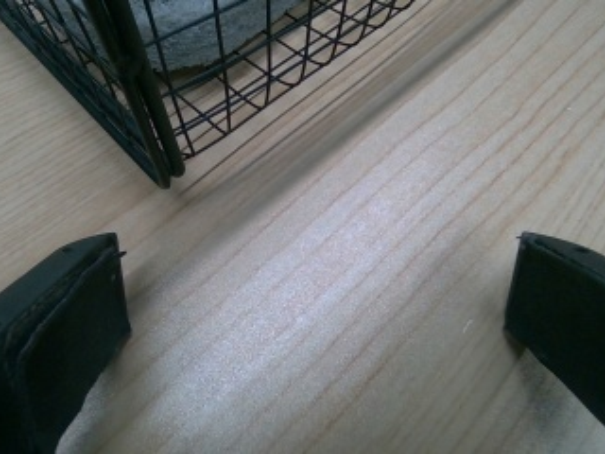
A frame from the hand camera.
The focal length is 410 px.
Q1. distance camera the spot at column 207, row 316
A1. Somewhere near 0.098 m.

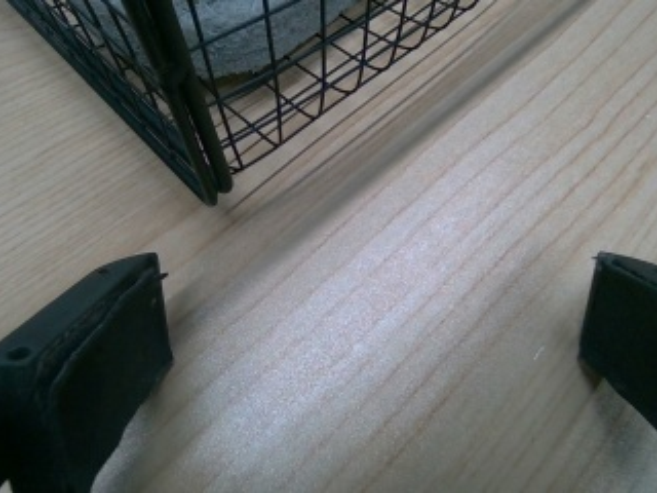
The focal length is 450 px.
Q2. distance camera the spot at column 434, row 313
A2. Somewhere near 0.102 m.

